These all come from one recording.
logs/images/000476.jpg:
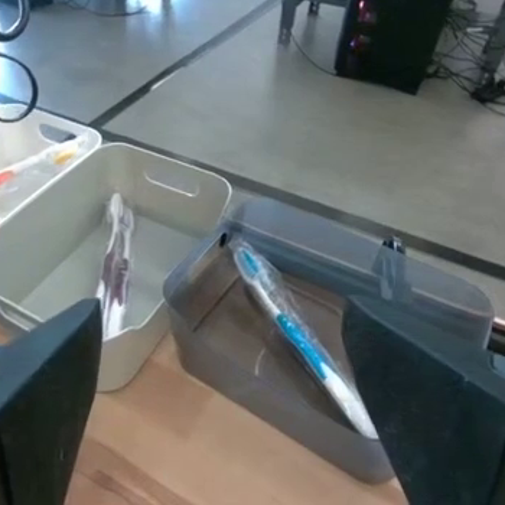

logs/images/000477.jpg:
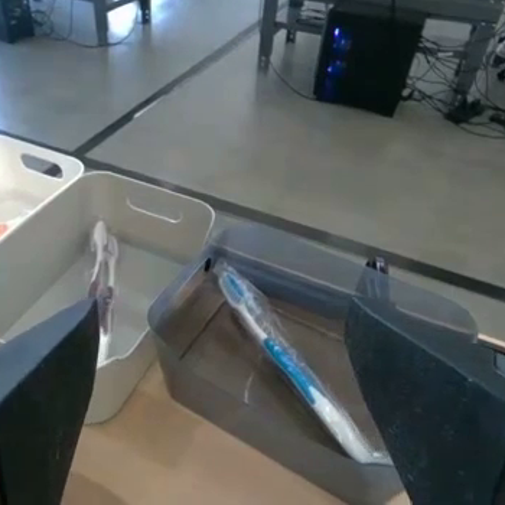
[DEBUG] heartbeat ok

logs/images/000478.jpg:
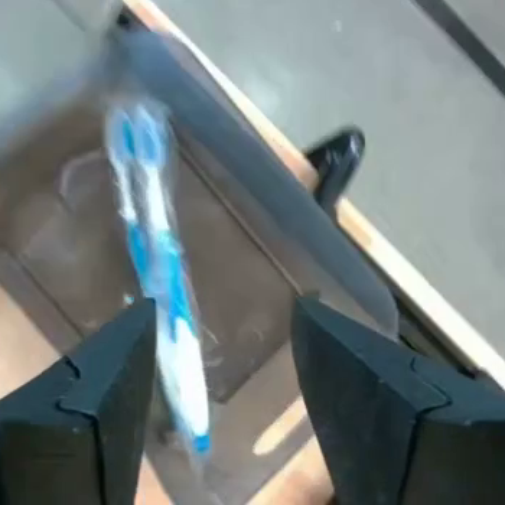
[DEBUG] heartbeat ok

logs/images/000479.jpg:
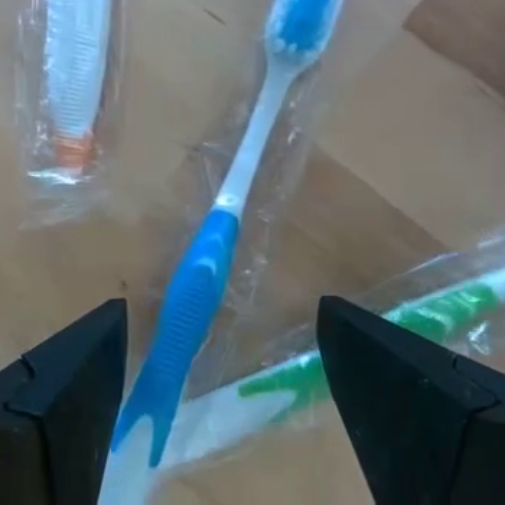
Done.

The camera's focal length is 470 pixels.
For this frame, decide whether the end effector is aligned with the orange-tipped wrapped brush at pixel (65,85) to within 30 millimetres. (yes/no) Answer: No
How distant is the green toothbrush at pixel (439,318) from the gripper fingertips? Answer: 46 millimetres
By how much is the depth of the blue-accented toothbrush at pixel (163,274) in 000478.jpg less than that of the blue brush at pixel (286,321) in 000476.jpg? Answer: 110 millimetres
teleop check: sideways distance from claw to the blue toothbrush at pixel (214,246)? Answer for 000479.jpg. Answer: Left: 5 millimetres
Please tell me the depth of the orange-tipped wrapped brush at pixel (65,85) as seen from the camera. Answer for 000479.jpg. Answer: 107 millimetres
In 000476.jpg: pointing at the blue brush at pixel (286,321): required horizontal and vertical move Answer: Right: 63 millimetres, then down: 129 millimetres
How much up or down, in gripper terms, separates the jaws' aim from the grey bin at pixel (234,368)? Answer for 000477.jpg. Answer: Down: 171 millimetres
